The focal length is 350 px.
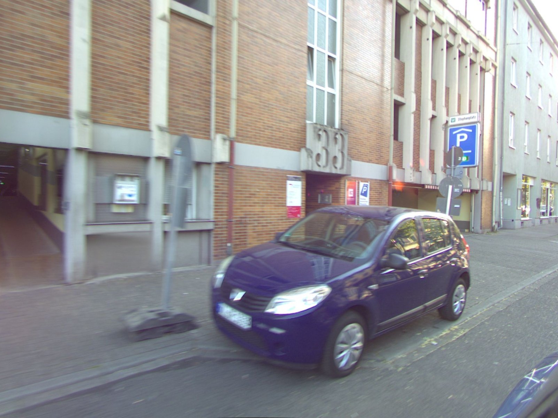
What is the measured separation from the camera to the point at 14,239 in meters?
7.14

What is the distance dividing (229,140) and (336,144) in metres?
3.41

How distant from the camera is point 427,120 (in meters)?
13.4

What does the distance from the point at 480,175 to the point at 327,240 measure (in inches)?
617

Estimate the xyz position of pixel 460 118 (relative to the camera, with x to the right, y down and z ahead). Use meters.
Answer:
(7.00, -3.37, 13.86)

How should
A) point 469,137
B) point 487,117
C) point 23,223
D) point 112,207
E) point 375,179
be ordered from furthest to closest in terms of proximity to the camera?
point 487,117, point 469,137, point 375,179, point 23,223, point 112,207

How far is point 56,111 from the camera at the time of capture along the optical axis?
5.16 m

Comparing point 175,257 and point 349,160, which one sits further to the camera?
point 349,160

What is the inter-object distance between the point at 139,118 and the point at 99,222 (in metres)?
1.91

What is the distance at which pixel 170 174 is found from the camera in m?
6.74

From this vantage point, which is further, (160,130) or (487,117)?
(487,117)

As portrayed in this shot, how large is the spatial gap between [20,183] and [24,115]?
9185mm

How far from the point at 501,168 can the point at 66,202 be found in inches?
809

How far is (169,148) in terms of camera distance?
6384mm

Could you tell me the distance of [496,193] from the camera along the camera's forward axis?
19.0 m

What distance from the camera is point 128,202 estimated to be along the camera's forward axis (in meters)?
5.88

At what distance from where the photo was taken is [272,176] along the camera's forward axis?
318 inches

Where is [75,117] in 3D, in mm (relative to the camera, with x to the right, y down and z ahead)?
(-3102, -1352, 5088)

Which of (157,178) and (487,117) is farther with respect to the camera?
(487,117)

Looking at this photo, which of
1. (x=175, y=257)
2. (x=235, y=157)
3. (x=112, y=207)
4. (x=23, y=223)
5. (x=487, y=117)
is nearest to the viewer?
(x=112, y=207)

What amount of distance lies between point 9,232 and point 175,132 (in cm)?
481

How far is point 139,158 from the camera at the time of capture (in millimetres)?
6263

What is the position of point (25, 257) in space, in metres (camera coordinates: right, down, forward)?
(-4.65, 0.86, 6.07)
